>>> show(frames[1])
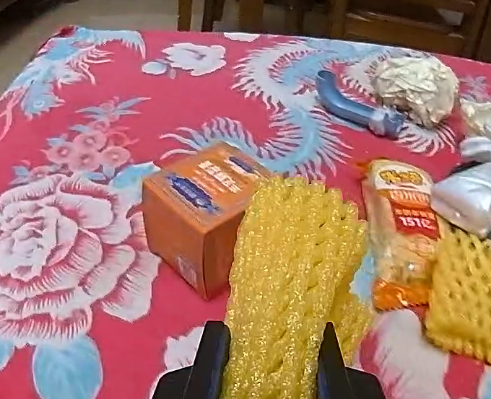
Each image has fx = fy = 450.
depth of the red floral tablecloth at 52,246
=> 8.6 inches
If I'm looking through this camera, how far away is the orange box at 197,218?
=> 6.9 inches
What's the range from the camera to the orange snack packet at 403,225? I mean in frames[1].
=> 8.3 inches
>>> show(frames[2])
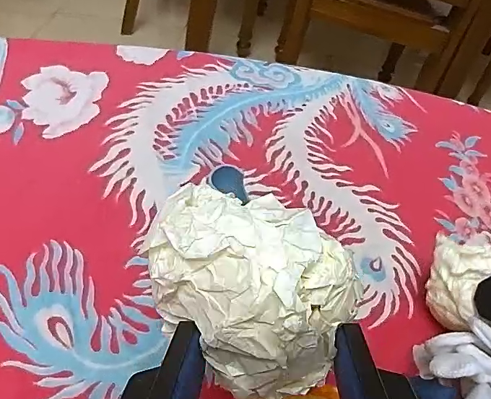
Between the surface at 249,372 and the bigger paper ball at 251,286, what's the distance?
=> 0.9 inches
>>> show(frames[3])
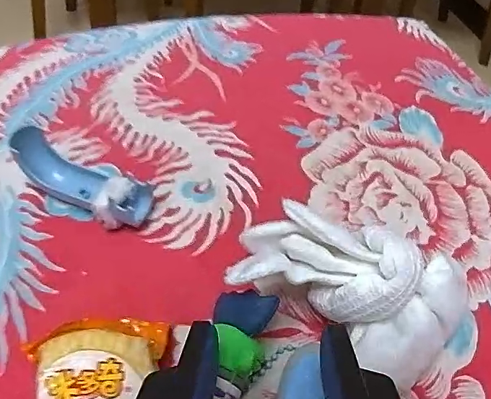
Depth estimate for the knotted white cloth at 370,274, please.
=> 5.3 inches
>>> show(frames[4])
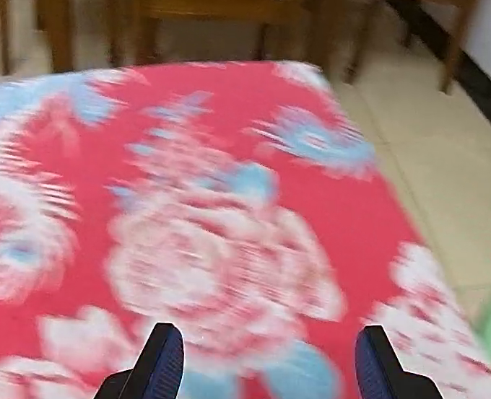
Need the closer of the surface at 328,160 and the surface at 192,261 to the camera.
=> The surface at 192,261
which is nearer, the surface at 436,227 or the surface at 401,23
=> The surface at 436,227
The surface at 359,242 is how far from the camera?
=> 9.9 inches
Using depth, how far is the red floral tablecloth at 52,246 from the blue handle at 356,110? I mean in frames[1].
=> 8.9 inches
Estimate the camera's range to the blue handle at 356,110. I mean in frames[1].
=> 12.5 inches
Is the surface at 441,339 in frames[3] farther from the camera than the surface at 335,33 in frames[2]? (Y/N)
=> N
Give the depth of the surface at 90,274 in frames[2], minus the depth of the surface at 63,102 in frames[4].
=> -4.9 inches
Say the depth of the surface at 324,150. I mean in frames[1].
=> 11.5 inches
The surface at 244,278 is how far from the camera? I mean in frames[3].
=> 5.4 inches
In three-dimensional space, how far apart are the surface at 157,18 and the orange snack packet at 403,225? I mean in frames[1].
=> 84.8 inches
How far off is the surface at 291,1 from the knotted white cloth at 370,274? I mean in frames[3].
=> 66.0 inches
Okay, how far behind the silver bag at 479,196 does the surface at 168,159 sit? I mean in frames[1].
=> 3.2 inches
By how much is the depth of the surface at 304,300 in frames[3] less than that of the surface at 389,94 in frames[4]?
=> 50.1 inches
